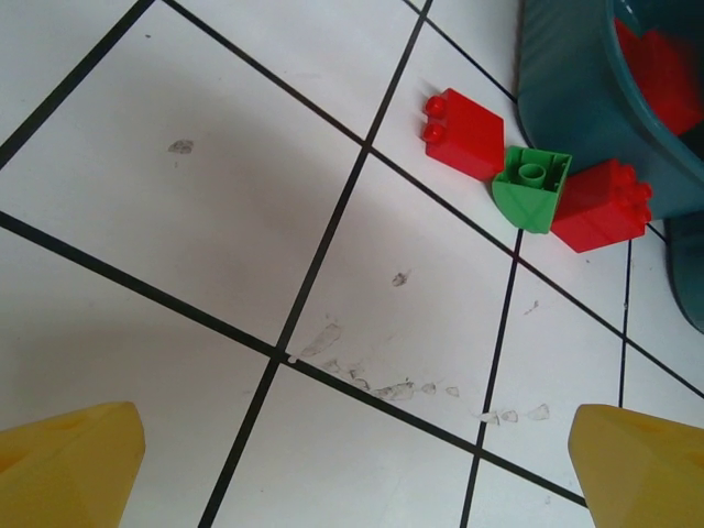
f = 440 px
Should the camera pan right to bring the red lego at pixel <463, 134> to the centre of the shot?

yes

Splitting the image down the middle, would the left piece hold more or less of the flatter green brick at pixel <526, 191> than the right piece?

less

